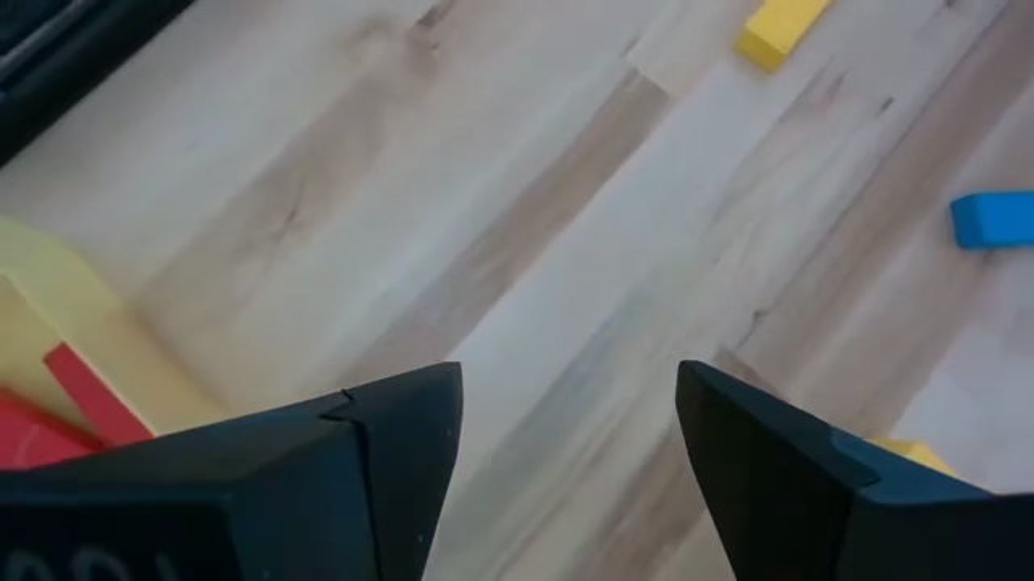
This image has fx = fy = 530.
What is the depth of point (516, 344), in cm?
24.4
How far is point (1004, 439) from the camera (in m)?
0.240
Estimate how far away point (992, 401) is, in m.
0.244
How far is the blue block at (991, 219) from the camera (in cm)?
26.0
